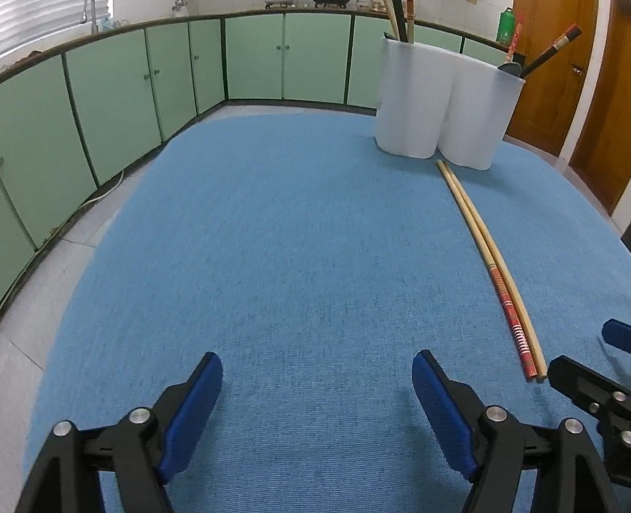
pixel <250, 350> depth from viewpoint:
13 cm.
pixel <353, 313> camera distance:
15 cm.
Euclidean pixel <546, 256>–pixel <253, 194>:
24 cm.
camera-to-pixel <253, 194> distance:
22 cm.
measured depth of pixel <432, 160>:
29 cm.
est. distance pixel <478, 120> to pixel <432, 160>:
7 cm.
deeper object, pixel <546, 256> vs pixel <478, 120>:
Pixel <478, 120>.
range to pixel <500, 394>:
12 cm.
